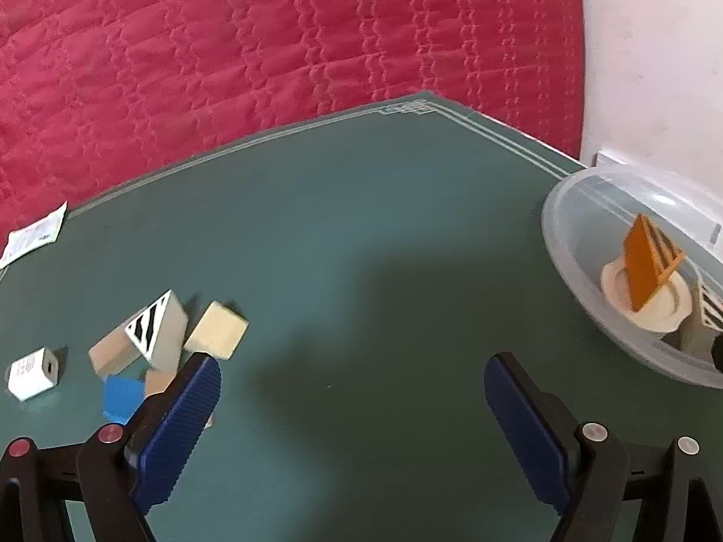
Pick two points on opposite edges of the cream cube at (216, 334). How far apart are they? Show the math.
Actual size ≈ 2.9 cm
Edge pixels: (197, 322), (237, 347)
Size in pixels = √((237 - 197)² + (347 - 322)²) = 47 px
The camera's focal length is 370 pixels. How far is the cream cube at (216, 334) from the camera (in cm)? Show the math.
Distance from the camera = focal length × actual size / size in pixels = 370 × 2.9 / 47 = 22.8 cm
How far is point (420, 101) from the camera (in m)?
0.555
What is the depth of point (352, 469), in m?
0.152
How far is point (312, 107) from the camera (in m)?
0.581
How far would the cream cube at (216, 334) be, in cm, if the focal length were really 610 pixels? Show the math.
Distance from the camera = focal length × actual size / size in pixels = 610 × 2.9 / 47 = 37.6 cm
